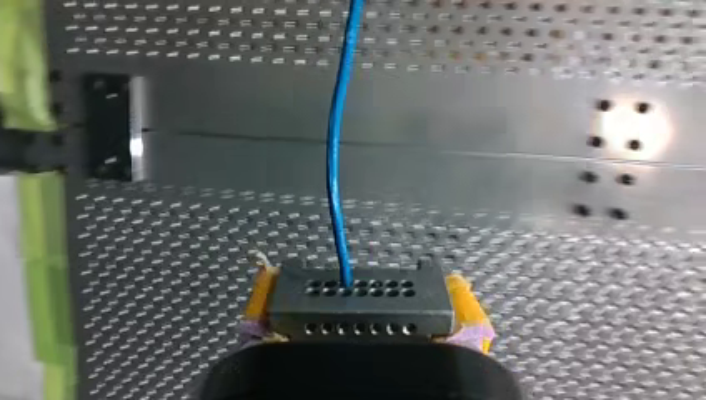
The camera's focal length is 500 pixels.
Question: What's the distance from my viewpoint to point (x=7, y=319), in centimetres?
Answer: 55.5 centimetres

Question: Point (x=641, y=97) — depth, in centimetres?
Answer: 41.0 centimetres

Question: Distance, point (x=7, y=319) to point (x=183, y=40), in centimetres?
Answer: 37.1 centimetres

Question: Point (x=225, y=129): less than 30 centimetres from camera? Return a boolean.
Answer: false

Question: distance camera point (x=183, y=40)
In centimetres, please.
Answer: 45.2 centimetres

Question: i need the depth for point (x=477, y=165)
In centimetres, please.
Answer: 44.2 centimetres

